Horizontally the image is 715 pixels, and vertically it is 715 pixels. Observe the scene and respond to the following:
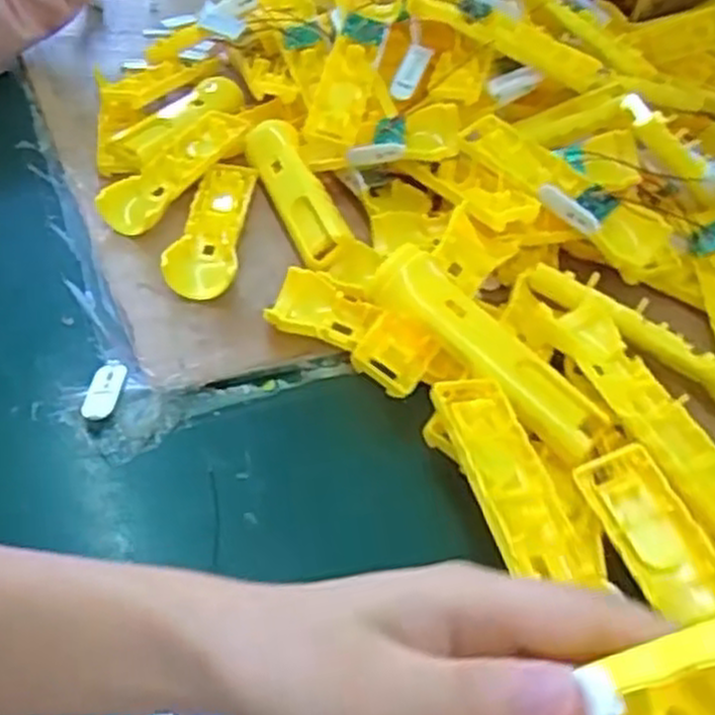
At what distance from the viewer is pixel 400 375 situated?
523 mm

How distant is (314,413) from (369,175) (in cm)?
23.5

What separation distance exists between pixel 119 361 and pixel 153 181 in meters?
0.184

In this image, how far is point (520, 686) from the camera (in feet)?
0.674

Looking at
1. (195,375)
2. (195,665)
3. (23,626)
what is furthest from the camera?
(195,375)

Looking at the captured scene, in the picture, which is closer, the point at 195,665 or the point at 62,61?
the point at 195,665

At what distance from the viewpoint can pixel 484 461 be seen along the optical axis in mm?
459

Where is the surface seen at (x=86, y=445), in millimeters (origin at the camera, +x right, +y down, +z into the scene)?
(-162, 52, 480)

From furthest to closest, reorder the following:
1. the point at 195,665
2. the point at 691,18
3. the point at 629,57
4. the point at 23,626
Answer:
the point at 691,18, the point at 629,57, the point at 23,626, the point at 195,665

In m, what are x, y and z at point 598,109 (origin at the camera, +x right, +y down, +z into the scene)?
(0.190, -0.198, 0.651)

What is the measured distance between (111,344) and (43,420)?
0.071 meters

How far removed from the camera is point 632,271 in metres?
0.593

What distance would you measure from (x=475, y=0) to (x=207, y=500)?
453mm

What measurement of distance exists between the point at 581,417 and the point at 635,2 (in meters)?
0.688

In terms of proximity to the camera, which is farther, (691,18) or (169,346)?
(691,18)

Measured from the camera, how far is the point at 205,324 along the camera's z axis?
554 millimetres

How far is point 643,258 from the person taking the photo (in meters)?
0.597

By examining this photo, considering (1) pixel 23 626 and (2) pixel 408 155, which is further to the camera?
(2) pixel 408 155

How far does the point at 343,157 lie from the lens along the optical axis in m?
0.653

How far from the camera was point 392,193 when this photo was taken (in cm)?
68.4

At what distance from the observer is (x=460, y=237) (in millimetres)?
571

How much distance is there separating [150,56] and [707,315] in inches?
22.53

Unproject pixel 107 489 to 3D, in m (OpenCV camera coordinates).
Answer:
(-0.147, 0.077, 0.474)
